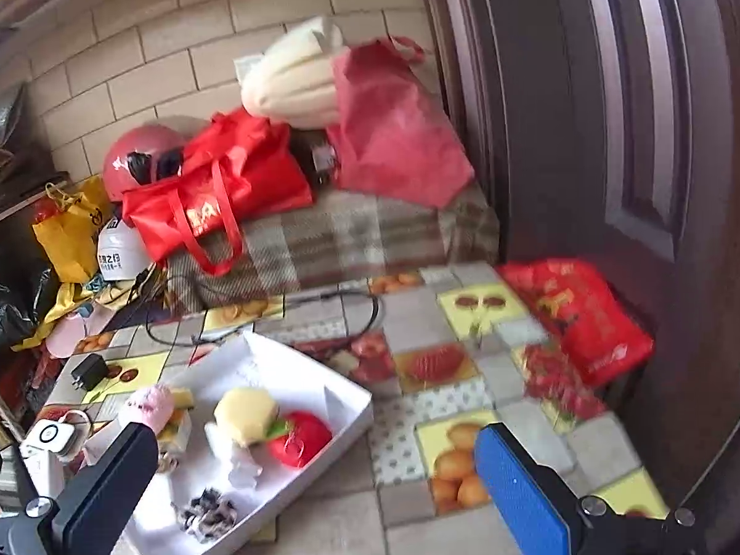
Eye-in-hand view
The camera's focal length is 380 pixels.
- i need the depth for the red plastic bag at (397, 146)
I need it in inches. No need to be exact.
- 26 in
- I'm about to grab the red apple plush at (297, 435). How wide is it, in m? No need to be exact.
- 0.06 m
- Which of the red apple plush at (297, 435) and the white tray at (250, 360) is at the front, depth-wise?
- The red apple plush
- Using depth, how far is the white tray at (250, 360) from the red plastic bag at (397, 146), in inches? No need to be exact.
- 18 in
